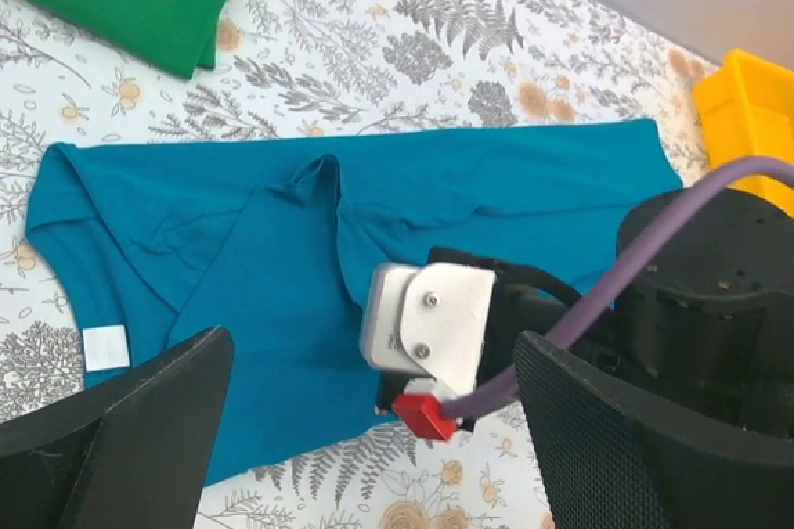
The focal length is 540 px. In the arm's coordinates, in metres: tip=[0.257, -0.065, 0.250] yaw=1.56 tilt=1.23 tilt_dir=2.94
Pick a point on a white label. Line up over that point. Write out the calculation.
White label: at (105, 351)
Where the gripper would land: (205, 399)
Gap right in the picture ~ -0.061 m
Gap up in the picture ~ 0.025 m
Picture right, in the arm's axes = (cos(yaw), sin(yaw)) = (cos(1.56), sin(1.56)) = (0.011, 1.000)
Picture up, in the arm's axes = (-sin(yaw), cos(yaw)) = (-1.000, 0.011)
Move = gap right * picture right + gap up * picture up = -0.061 * (0.011, 1.000) + 0.025 * (-1.000, 0.011) = (-0.026, -0.061) m
Target = tip + move = (0.257, -0.065) + (-0.026, -0.061) = (0.231, -0.126) m
Length of the move = sqrt((-0.026)**2 + (-0.061)**2) = 0.066 m
Lined up to begin with (within 0.02 m)? 0.066 >= 0.02, so no
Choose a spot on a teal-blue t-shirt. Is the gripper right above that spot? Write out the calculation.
Teal-blue t-shirt: at (260, 240)
Where the gripper would land: (205, 399)
Gap right in the picture ~ 0.028 m
Gap up in the picture ~ 0.111 m
Picture right, in the arm's axes = (cos(yaw), sin(yaw)) = (cos(1.56), sin(1.56)) = (0.011, 1.000)
Picture up, in the arm's axes = (-sin(yaw), cos(yaw)) = (-1.000, 0.011)
Move = gap right * picture right + gap up * picture up = 0.028 * (0.011, 1.000) + 0.111 * (-1.000, 0.011) = (-0.111, 0.029) m
Target = tip + move = (0.257, -0.065) + (-0.111, 0.029) = (0.146, -0.036) m
Length of the move = sqrt((-0.111)**2 + 0.029**2) = 0.115 m
Lined up (within 0.02 m)? 0.115 >= 0.02, so no
